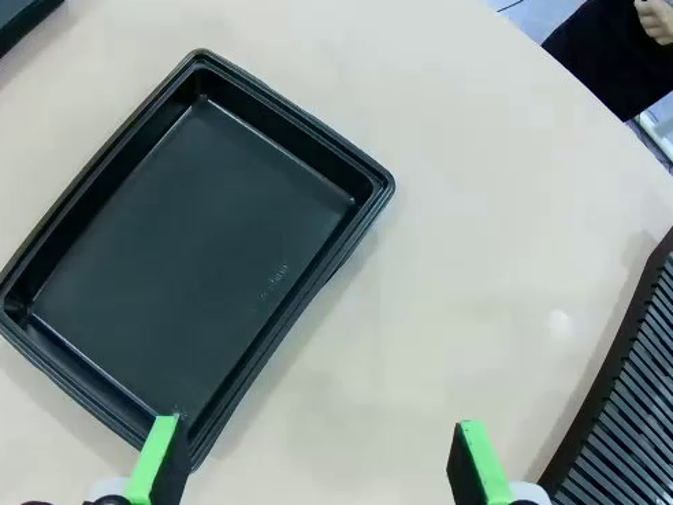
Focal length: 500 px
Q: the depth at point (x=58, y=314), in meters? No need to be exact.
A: 0.24
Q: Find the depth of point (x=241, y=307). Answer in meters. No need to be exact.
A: 0.26
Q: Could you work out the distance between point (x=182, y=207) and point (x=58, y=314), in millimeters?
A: 92
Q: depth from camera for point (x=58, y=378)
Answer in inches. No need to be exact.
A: 8
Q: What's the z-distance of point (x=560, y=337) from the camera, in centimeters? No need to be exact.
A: 30
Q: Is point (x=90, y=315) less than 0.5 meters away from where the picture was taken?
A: yes
